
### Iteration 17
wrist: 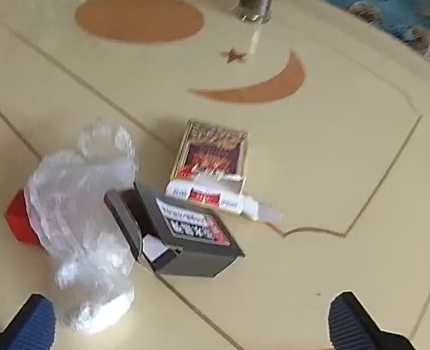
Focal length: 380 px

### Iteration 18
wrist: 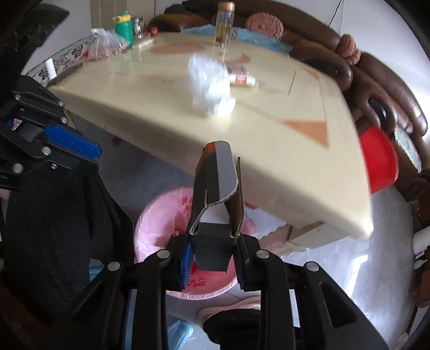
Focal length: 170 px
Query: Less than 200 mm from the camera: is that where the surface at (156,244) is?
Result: nope
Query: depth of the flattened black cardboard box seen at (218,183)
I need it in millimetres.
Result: 77
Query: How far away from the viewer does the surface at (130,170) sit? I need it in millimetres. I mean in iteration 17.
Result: 262
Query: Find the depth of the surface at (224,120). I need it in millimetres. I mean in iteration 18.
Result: 233
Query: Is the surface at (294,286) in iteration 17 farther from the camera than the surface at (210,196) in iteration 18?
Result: yep
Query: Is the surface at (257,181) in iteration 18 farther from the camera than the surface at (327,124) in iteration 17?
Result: nope
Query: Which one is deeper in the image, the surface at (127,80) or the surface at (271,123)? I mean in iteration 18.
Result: surface at (127,80)
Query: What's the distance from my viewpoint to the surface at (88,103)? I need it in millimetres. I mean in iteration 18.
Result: 262
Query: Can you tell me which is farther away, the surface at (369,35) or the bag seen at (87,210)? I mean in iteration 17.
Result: surface at (369,35)
